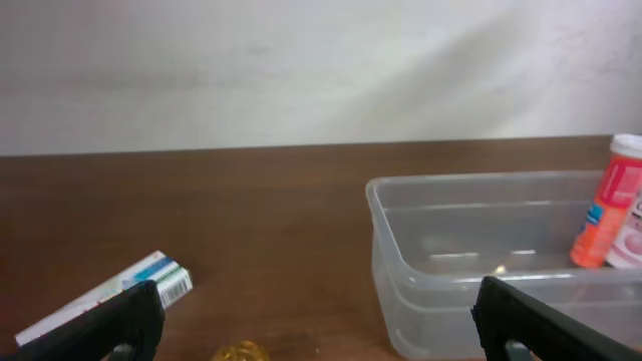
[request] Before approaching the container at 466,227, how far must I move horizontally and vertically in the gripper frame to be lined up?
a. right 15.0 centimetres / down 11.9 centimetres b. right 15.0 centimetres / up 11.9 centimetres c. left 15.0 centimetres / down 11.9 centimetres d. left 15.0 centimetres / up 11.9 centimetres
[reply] a
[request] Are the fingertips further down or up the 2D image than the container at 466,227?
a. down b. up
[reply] a
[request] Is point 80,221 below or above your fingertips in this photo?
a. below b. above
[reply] b
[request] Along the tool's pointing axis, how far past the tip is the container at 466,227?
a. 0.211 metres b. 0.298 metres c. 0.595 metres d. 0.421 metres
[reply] a
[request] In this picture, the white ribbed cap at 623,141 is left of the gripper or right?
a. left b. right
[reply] b
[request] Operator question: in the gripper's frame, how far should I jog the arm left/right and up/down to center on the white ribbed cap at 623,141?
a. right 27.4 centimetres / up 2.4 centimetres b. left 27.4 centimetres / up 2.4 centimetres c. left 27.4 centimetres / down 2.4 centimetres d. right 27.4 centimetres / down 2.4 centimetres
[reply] d
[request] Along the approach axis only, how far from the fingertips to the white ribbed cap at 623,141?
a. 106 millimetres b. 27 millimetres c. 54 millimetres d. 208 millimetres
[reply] d
